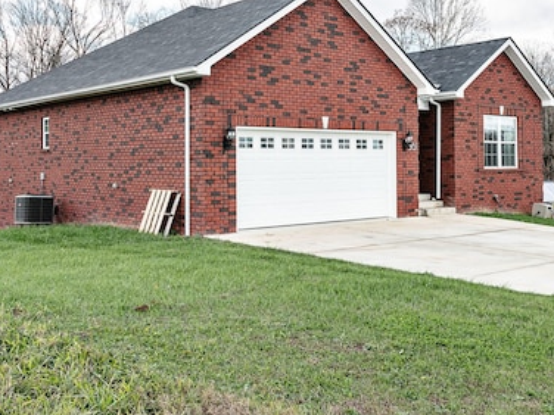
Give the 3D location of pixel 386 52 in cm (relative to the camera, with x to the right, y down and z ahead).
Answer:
(263, -372, 1486)

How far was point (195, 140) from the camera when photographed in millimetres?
12150

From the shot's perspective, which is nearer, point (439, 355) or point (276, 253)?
point (439, 355)

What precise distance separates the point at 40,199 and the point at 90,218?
142 centimetres

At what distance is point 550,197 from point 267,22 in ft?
46.1

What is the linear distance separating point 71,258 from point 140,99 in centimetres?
504

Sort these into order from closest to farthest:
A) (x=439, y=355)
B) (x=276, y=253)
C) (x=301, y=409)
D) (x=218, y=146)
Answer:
1. (x=301, y=409)
2. (x=439, y=355)
3. (x=276, y=253)
4. (x=218, y=146)

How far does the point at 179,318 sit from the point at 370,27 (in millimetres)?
10352

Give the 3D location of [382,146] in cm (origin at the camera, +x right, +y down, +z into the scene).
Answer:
(256, -149, 1521)

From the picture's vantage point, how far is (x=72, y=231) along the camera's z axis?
12807 mm

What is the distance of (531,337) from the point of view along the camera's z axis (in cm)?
507

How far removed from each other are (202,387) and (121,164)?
11.0 m

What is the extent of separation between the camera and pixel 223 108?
12.3m

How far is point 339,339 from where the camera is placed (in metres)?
5.10

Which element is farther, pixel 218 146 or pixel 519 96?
pixel 519 96

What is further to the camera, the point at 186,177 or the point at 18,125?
the point at 18,125

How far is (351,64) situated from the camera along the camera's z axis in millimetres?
14255

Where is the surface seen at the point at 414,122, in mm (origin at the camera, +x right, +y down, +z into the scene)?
(3459, -2126, 15647)

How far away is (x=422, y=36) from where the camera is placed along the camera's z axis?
138 feet

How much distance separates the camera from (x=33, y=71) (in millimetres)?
37676

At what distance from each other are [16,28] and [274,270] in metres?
35.6

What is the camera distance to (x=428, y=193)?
1800 centimetres

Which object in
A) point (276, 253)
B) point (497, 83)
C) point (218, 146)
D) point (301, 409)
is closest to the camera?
point (301, 409)
